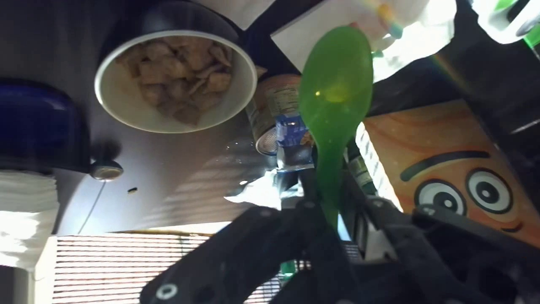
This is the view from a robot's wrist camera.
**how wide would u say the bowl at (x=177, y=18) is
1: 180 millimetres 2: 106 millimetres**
2: 106 millimetres

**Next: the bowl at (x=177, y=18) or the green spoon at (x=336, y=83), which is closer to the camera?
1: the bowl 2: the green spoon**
2: the green spoon

